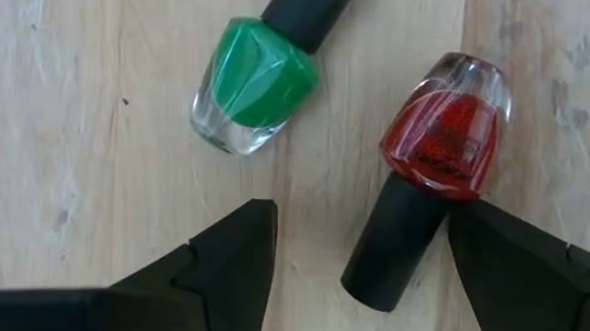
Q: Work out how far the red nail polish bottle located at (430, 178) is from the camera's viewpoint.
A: 85 millimeters
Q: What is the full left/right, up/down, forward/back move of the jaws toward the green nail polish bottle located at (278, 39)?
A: left 20 millimeters / up 44 millimeters / back 4 millimeters
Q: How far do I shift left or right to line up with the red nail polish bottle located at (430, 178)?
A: right 12 millimeters
